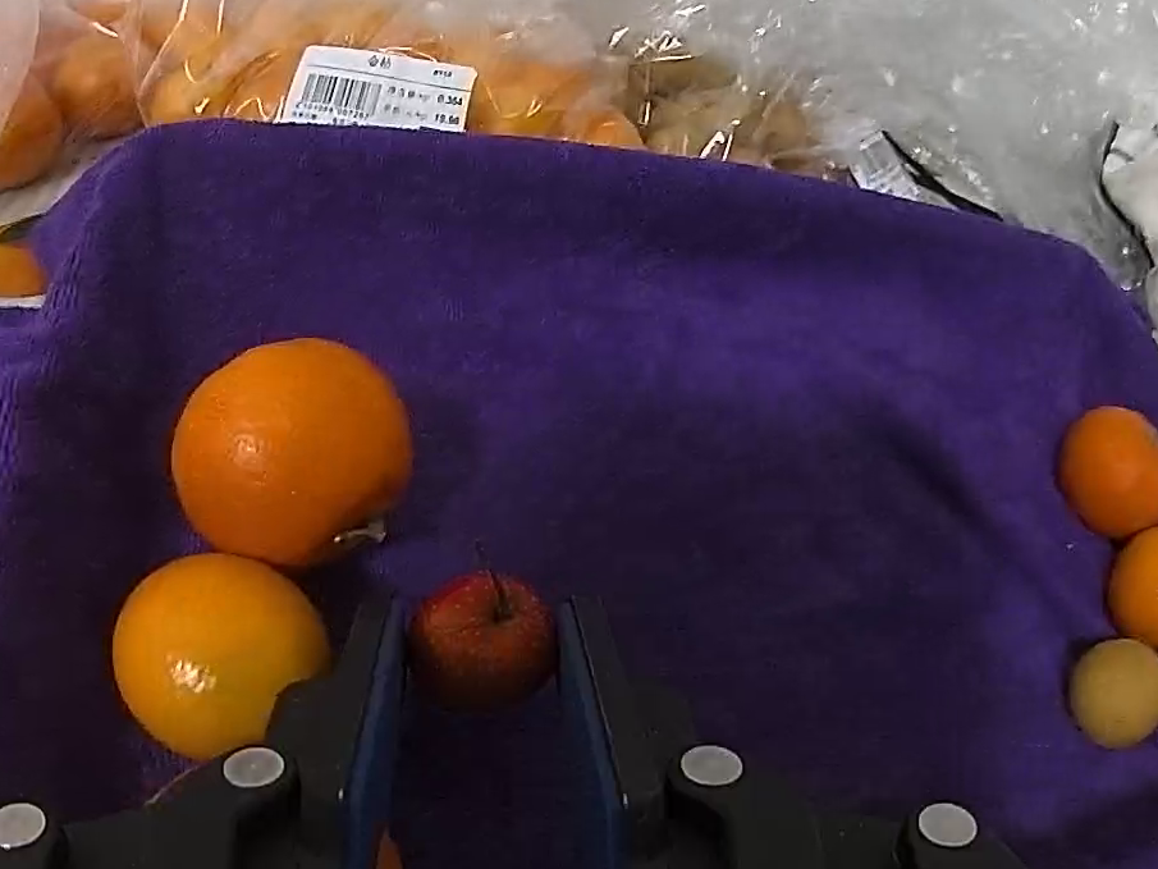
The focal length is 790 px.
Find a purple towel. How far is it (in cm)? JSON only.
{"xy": [758, 410], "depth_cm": 19.3}
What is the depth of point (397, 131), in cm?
19.4
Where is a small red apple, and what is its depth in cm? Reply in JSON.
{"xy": [480, 640], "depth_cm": 11.2}
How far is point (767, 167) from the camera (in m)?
0.235
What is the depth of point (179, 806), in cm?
6.9
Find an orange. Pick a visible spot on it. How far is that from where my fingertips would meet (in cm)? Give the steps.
Where the fingertips would meet: at (480, 622), depth ≈ 13.1 cm
Orange: at (296, 444), depth ≈ 12.1 cm
Ahead = object depth - fingertip depth = 12.1 - 13.1 = -1.0 cm
Right of the fingertips ≈ -2.9 cm
Down from the fingertips ≈ -3.0 cm
Total distance = √(ahead² + right² + down²) = √((-1.0)² + (-2.9)² + (-3.0)²) = 4.3 cm
